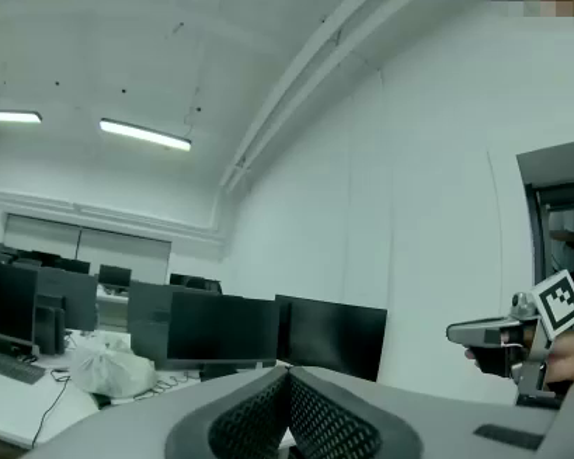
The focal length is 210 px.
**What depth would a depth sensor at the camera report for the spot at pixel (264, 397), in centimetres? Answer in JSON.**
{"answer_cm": 7.3}

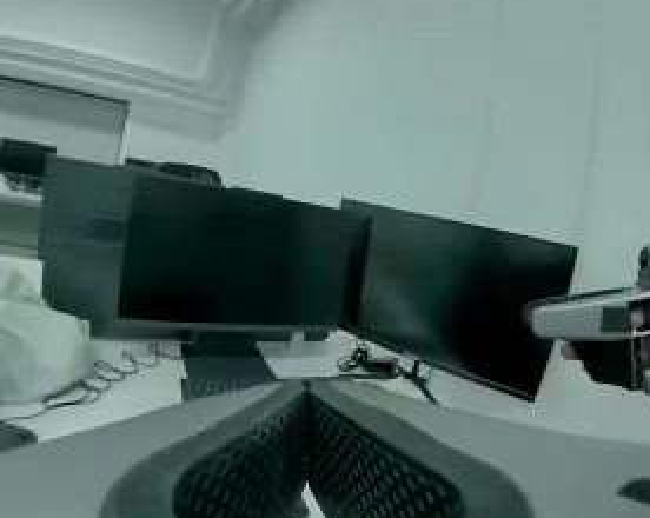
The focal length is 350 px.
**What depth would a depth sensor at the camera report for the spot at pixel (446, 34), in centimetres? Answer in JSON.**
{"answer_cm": 109.9}

